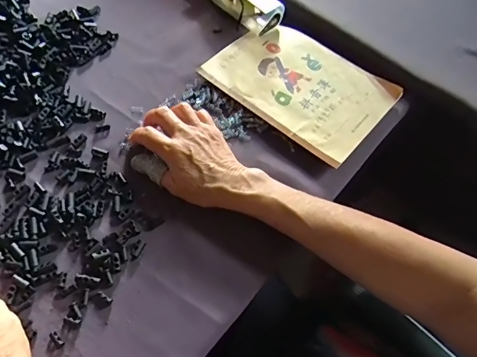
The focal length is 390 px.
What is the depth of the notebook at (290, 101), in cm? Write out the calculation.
Edges: (238, 38), (371, 130)
Actual size ≈ 19.8 cm
Size in pixels = √((371 − 238)² + (130 − 38)²) = 162 px
Depth = focal length × actual size / size in pixels = 390 × 19.8 / 162 = 47.7 cm
